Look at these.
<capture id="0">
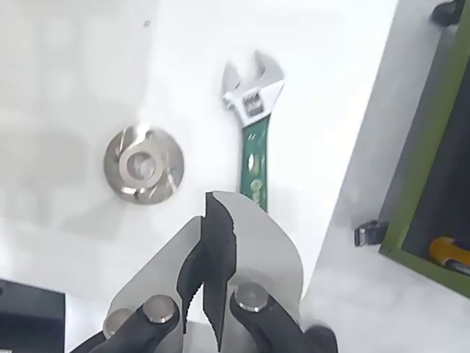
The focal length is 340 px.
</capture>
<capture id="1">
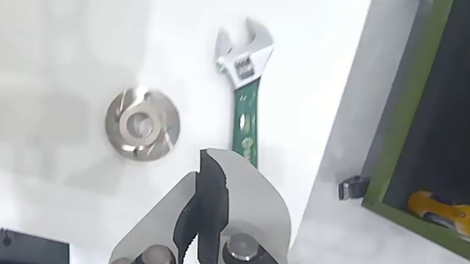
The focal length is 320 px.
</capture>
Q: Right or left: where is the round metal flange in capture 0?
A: left
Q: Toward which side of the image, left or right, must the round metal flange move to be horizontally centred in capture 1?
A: right
